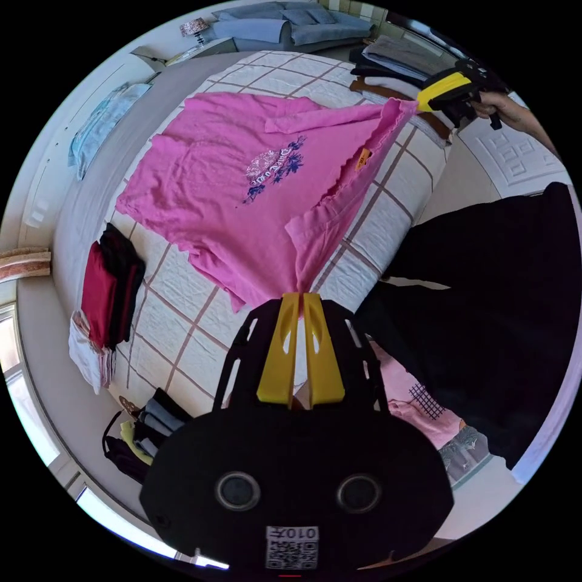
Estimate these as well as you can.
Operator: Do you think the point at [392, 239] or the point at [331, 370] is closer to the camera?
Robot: The point at [331, 370]
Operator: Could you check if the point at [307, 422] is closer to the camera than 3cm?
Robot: No
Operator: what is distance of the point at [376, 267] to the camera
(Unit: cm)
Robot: 30.3cm
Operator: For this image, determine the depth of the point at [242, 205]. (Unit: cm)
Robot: 28.5cm
